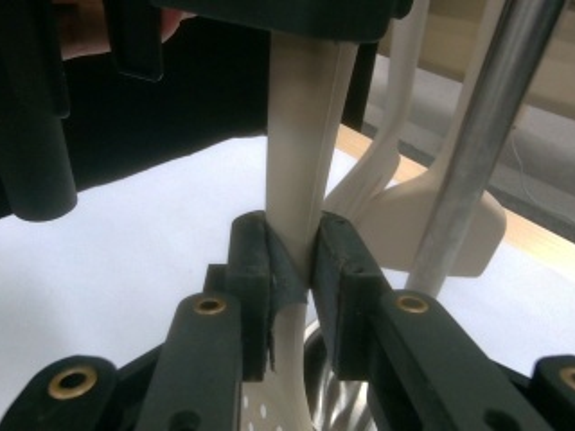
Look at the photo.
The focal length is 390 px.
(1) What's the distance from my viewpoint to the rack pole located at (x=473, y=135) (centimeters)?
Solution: approximately 16.8 cm
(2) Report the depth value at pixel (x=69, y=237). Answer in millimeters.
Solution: approximately 402 mm
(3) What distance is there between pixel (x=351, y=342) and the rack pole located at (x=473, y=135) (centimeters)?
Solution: approximately 12.5 cm
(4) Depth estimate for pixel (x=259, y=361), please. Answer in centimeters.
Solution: approximately 7.4 cm
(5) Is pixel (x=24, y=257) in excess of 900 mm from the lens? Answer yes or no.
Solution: no
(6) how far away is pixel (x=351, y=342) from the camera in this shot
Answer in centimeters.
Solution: approximately 7.8 cm
